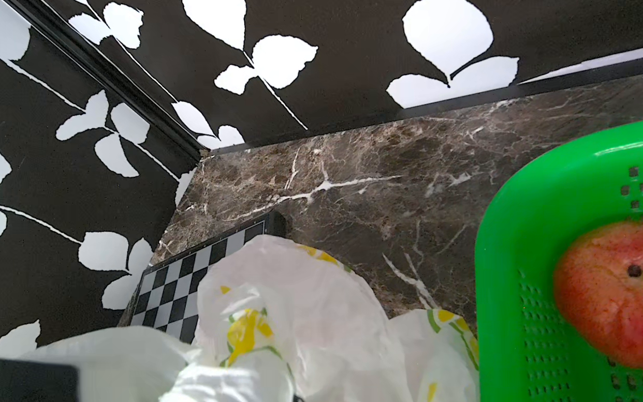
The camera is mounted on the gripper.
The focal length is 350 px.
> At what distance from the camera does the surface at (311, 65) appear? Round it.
47 cm.
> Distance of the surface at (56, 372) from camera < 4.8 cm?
No.
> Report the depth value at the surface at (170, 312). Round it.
45 cm.
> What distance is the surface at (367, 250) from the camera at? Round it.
37 cm.
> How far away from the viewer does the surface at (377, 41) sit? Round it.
41 cm.
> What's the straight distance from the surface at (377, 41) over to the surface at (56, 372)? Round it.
41 cm.
